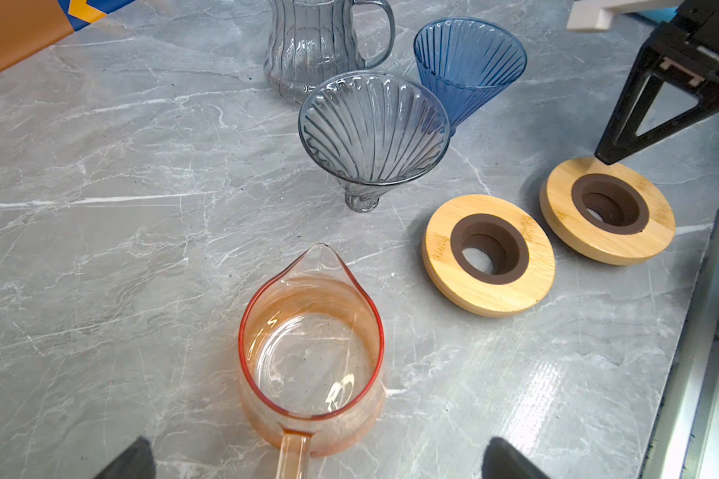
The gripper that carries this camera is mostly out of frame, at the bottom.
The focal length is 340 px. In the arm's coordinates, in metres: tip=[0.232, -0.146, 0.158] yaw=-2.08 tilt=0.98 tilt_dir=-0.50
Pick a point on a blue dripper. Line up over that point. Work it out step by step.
Blue dripper: pixel (469, 67)
Going straight down, the gripper lands at: (320, 464)
Offset right in the image ≈ 0.148 m
Offset up in the image ≈ 0.315 m
Image right, in the arm's axes = (cos(yaw), sin(yaw)) = (cos(-2.08), sin(-2.08)) = (-0.487, -0.873)
Image up, in the arm's axes = (-sin(yaw), cos(yaw)) = (0.873, -0.487)
Move = offset right × image right + offset up × image up = 0.148 × (-0.487, -0.873) + 0.315 × (0.873, -0.487) = (0.203, -0.283) m
New position = tip + move = (0.232, -0.146) + (0.203, -0.283) = (0.435, -0.429) m
Length of the move = √(0.203² + (-0.283)²) = 0.348 m
Lined up to begin with (within 0.02 m)? 0.348 ≥ 0.02, so no
